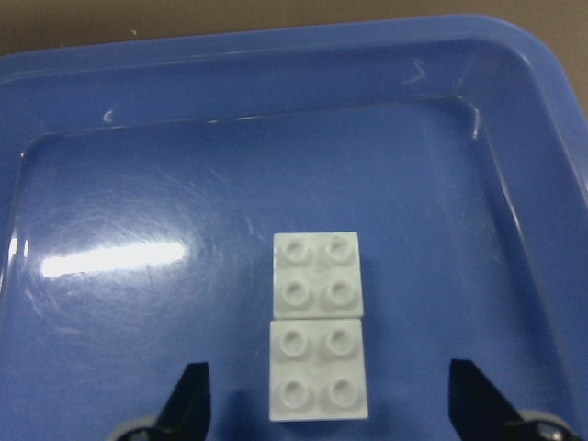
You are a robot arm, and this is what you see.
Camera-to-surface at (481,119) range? approximately 204 millimeters
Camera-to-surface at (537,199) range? approximately 177 millimeters
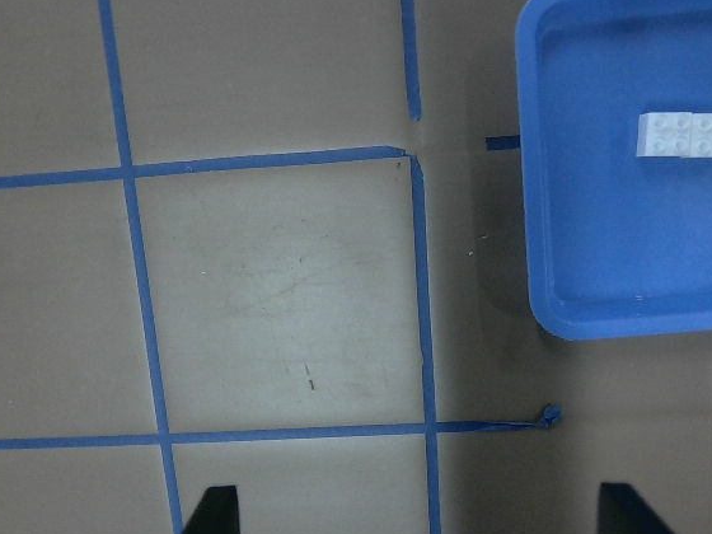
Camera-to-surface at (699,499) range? approximately 501 millimeters
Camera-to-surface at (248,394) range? approximately 524 millimeters
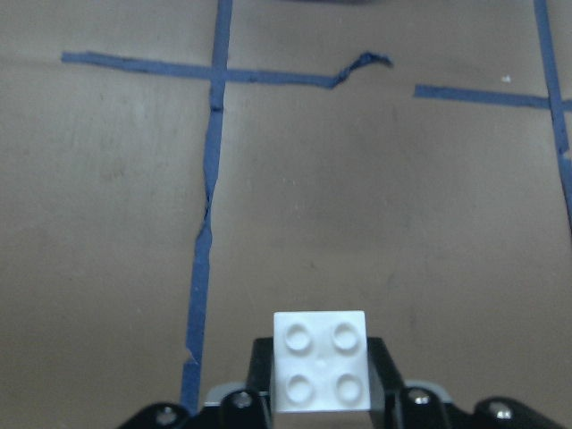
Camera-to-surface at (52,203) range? approximately 245 millimeters
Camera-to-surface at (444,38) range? approximately 301 millimeters
